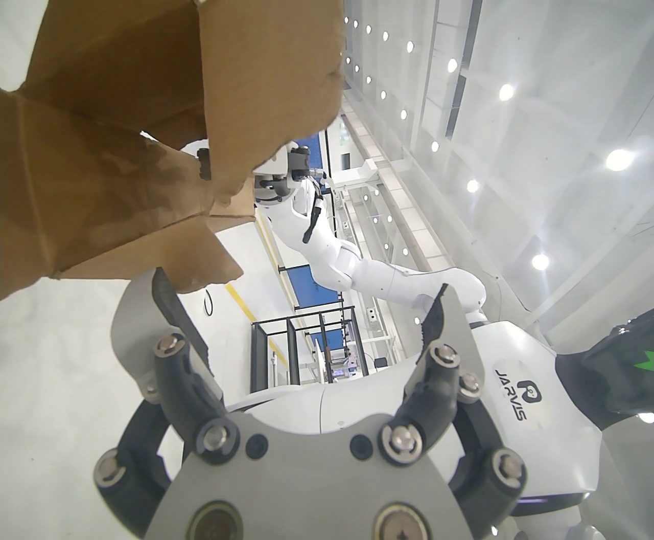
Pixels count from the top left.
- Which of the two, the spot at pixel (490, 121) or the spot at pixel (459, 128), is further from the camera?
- The spot at pixel (459, 128)
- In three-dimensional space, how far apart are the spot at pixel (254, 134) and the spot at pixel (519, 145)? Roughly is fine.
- 5.1 m
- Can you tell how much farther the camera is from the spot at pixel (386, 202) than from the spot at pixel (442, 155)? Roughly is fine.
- 1.5 m
